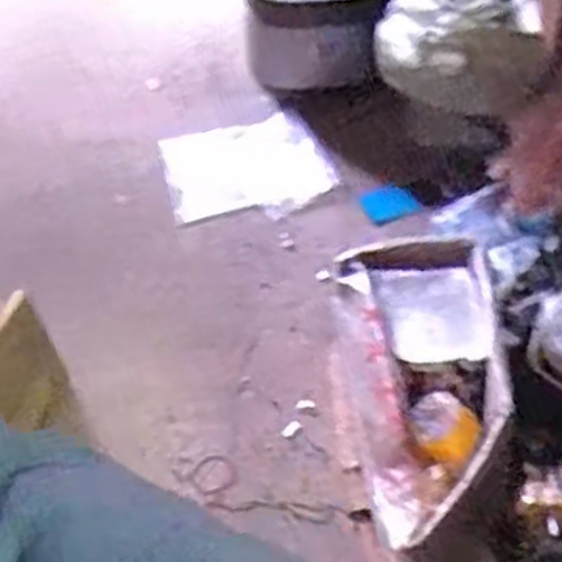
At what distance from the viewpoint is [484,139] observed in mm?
1359

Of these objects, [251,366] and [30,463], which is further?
[251,366]

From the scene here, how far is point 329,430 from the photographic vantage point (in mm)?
1153

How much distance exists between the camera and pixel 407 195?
1.473 meters

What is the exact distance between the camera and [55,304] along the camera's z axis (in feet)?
4.677

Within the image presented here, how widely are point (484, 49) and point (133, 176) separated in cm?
57.4

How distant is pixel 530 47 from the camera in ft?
3.635

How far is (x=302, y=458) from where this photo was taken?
115.9 cm

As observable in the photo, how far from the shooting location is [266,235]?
4.460ft

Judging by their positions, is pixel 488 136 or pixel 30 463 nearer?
pixel 30 463

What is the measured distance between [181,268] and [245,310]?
11.8 cm

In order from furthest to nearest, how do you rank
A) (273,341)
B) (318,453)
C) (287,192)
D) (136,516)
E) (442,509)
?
(287,192)
(273,341)
(318,453)
(442,509)
(136,516)

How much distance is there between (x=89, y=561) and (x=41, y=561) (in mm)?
19

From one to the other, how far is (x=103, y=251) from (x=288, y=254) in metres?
0.292

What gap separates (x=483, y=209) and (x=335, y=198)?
0.231 metres

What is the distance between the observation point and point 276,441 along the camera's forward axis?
1.172 meters

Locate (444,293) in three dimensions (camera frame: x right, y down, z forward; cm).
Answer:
(19.9, 1.5, 109.6)

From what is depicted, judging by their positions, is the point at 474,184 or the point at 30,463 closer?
the point at 30,463

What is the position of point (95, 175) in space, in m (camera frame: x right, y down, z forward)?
(-0.291, -0.167, 1.434)

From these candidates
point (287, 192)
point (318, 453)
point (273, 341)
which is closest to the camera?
point (318, 453)

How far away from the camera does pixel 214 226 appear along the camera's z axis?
4.503ft

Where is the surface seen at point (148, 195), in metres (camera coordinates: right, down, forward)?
(-0.202, -0.131, 1.391)

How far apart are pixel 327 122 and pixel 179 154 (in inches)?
9.87
